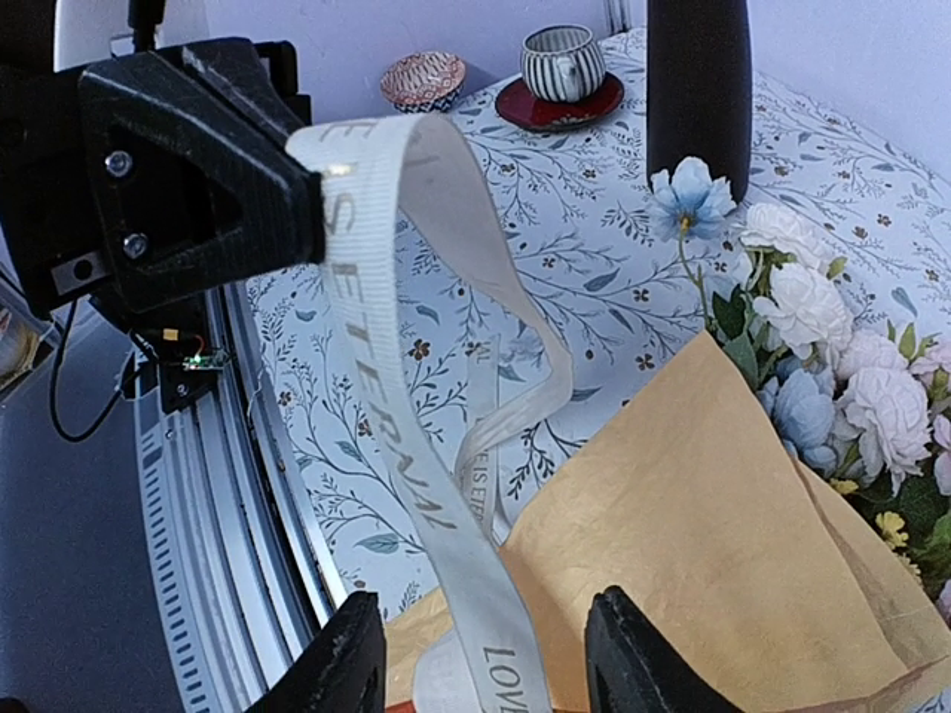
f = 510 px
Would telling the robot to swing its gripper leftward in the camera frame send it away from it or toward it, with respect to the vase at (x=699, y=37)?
away from it
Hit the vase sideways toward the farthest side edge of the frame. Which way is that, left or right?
left
